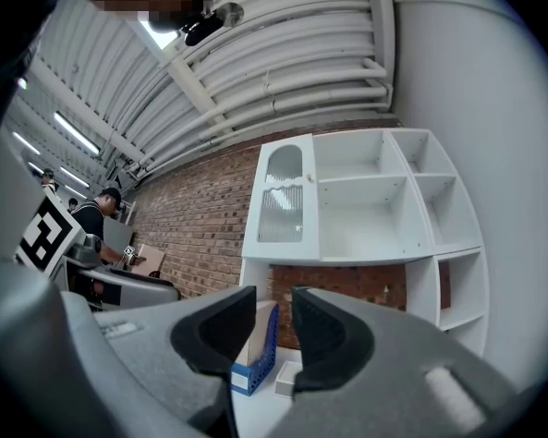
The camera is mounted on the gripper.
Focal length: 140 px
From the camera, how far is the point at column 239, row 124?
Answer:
47.9 in
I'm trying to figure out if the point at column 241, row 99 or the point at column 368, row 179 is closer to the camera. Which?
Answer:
the point at column 368, row 179
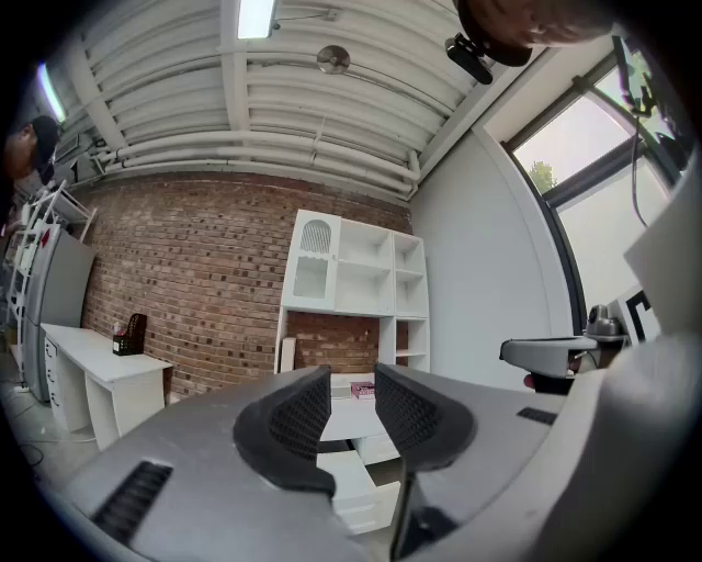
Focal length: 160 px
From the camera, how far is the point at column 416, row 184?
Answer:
58.7 in
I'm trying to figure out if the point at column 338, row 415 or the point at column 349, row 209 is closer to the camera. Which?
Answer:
the point at column 338, row 415
